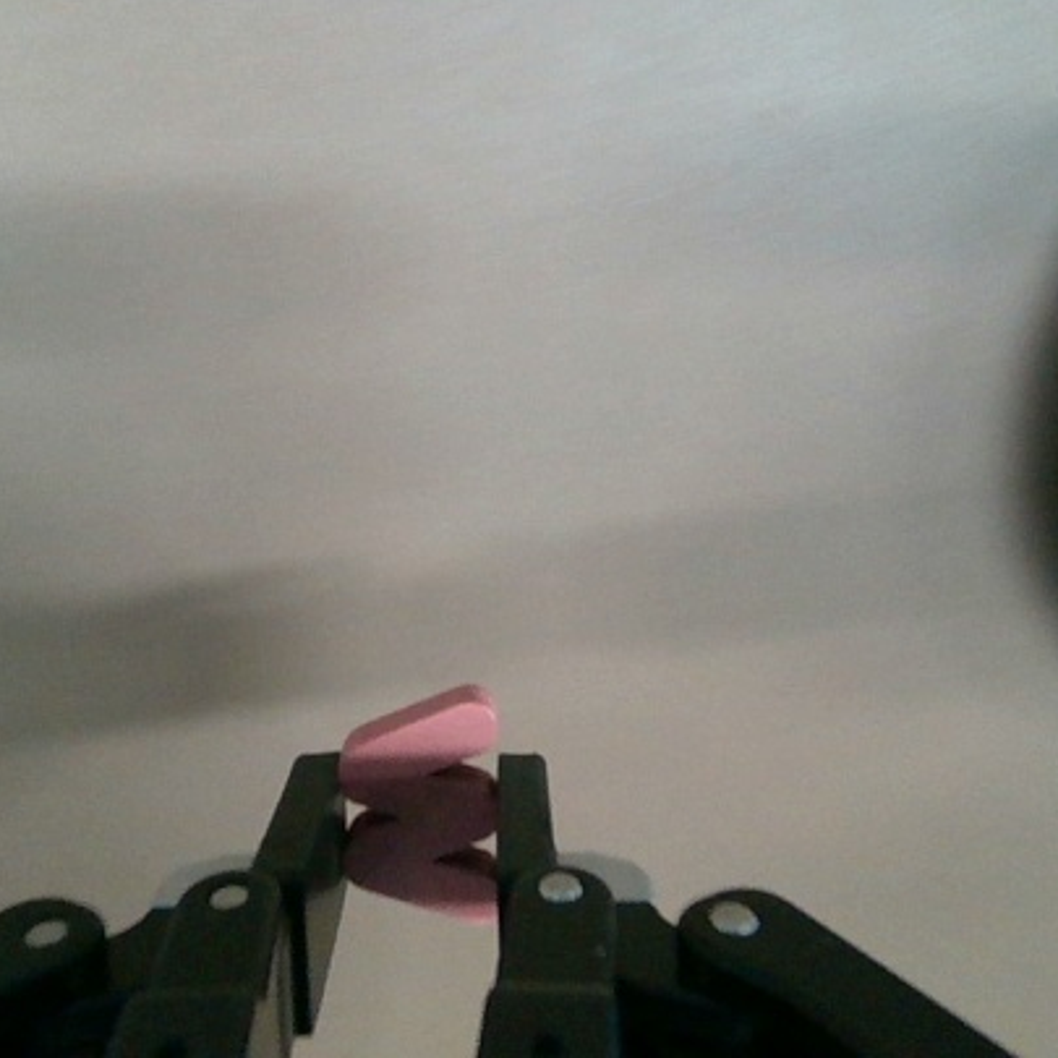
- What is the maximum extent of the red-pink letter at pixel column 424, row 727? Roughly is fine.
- My estimate is 0.03 m.
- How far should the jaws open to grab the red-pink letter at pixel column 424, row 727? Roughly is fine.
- About 0.02 m.
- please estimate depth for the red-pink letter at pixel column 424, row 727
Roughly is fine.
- 0.15 m, roughly.
